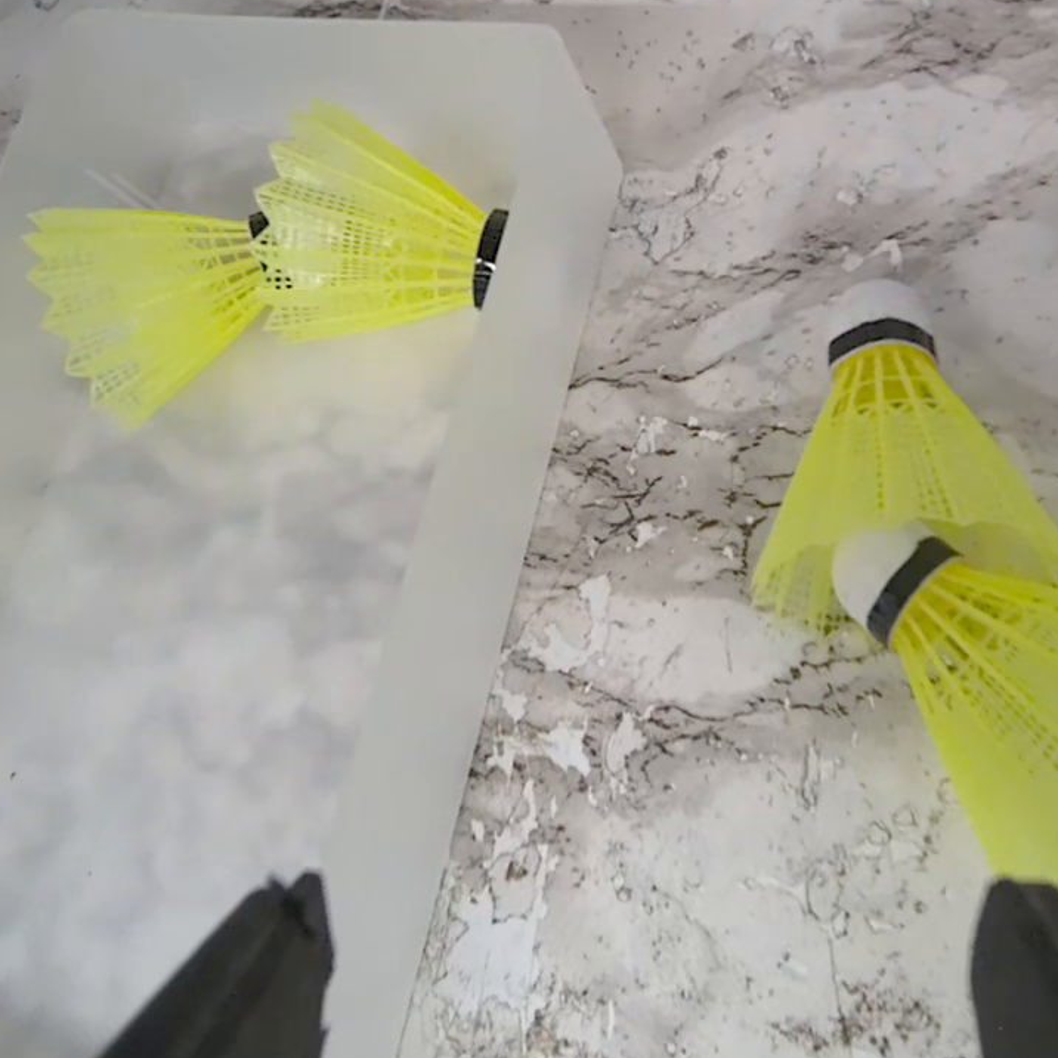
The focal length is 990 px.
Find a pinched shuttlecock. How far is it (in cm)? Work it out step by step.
Position in the image: (905, 457)
Edge pixels: (761, 552), (977, 421)
Apparent size = √((977 − 761)² + (552 − 421)²) = 253 px
Physical size ≈ 5.2 cm
Depth = focal length × physical size ÷ apparent size = 990 × 5.2 ÷ 253 = 20.3 cm
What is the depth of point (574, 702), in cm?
25.0
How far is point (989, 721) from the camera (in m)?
0.19
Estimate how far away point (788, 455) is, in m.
0.25
